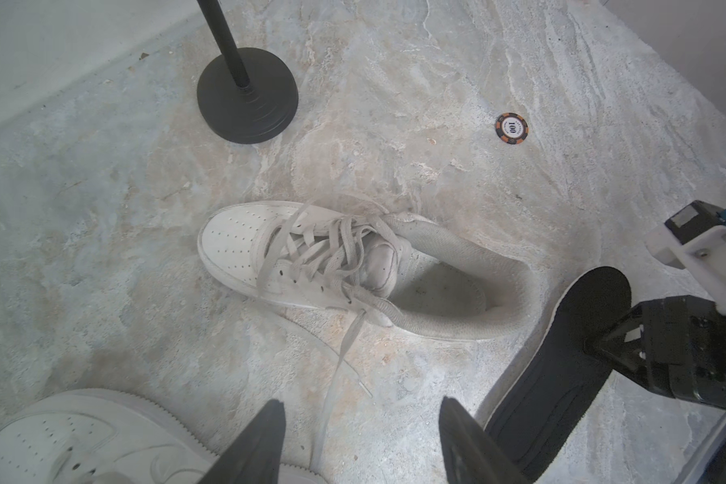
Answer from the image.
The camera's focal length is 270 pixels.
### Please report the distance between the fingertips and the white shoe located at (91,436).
roughly 9.8 in

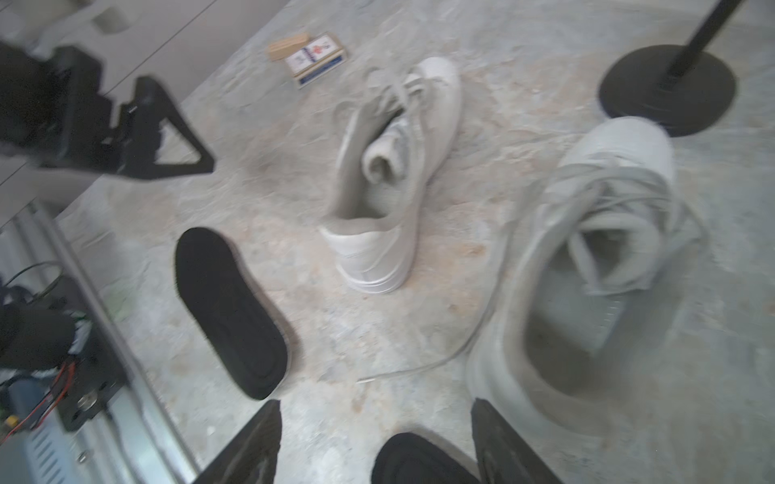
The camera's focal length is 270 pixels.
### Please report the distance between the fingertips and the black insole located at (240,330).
roughly 9.9 in

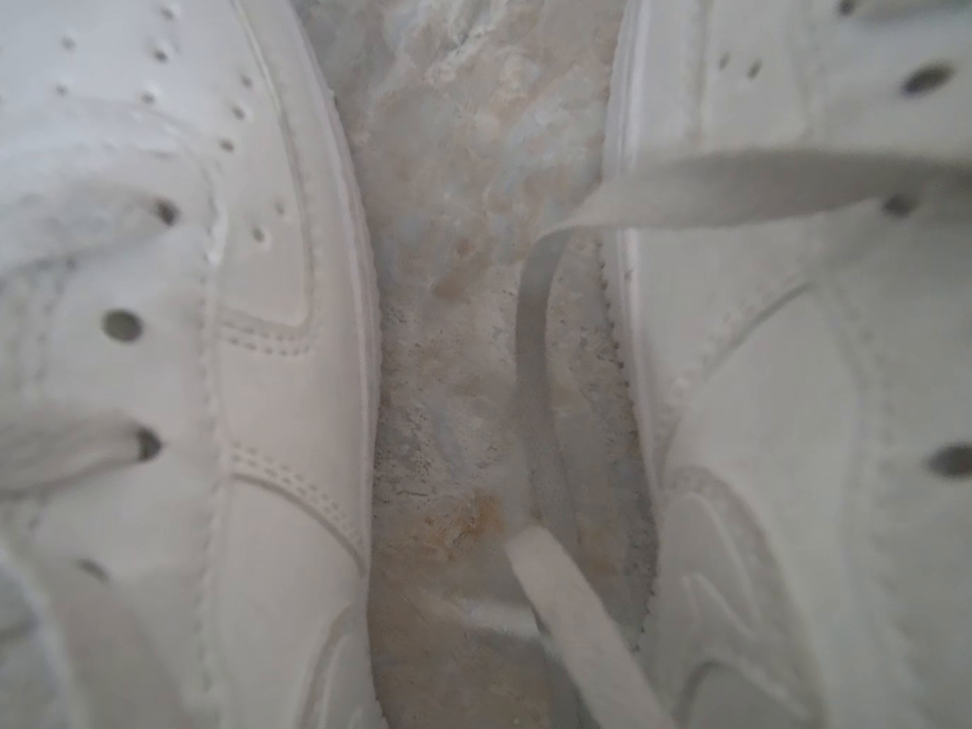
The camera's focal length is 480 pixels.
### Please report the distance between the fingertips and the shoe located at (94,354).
roughly 3.3 in

